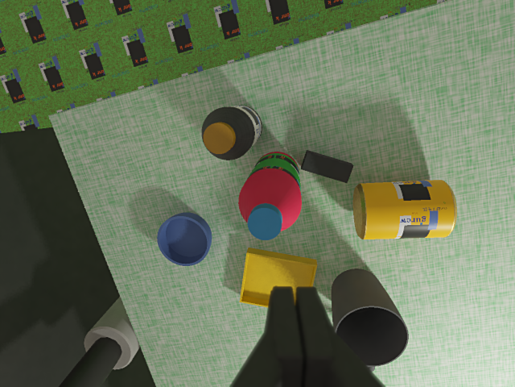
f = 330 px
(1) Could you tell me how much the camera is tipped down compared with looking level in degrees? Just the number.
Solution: 73
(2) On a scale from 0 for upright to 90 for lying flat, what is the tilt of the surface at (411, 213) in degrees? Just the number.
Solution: 78
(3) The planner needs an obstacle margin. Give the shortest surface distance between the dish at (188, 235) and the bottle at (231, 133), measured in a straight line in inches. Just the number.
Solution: 5
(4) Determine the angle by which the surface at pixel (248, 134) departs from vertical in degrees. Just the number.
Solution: 29
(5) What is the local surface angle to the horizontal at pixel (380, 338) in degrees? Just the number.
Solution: 87
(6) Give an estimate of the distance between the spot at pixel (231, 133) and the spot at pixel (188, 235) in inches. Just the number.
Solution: 9
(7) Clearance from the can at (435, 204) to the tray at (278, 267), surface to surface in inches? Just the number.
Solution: 3
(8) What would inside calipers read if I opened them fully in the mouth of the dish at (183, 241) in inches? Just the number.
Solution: 3
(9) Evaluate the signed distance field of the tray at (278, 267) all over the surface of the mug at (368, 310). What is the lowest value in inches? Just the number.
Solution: 1
